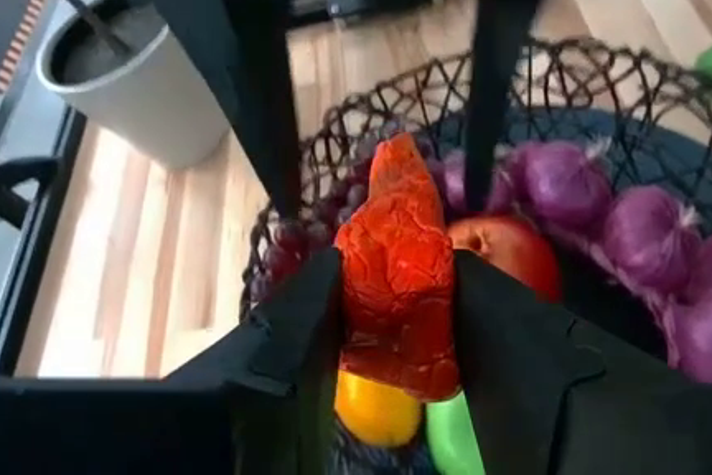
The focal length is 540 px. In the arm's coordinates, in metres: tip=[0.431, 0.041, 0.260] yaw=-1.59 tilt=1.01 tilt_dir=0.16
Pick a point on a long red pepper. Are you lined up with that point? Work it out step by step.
Long red pepper: pixel (398, 277)
Going straight down, the gripper lands at: (403, 275)
Offset right in the picture ~ 0.002 m
Offset up in the picture ~ -0.008 m
Picture right, in the arm's axes = (cos(yaw), sin(yaw)) = (cos(-1.59), sin(-1.59)) = (-0.019, -1.000)
Picture up, in the arm's axes = (-sin(yaw), cos(yaw)) = (1.000, -0.019)
Move = offset right * picture right + offset up * picture up = 0.002 * (-0.019, -1.000) + (-0.008) * (1.000, -0.019) = (-0.008, -0.002) m
Target = tip + move = (0.431, 0.041) + (-0.008, -0.002) = (0.423, 0.039) m
Distance to move = sqrt((-0.008)**2 + (-0.002)**2) = 0.008 m
Lined up (within 0.02 m)? 0.008 < 0.02, so yes
